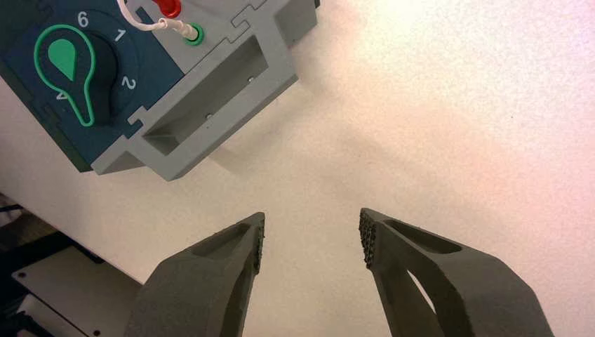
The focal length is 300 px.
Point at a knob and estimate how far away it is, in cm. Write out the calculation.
Position in the image: (75, 61)
Edge pixels: (58, 91), (109, 45)
Size in the image = √((109 − 58)² + (91 − 45)²) = 69 px
Actual size ≈ 4.4 cm
Depth = focal length × actual size ÷ size in the image = 300 × 4.4 ÷ 69 = 19.1 cm
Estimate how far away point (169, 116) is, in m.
0.215
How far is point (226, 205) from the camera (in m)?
0.305
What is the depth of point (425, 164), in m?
0.274
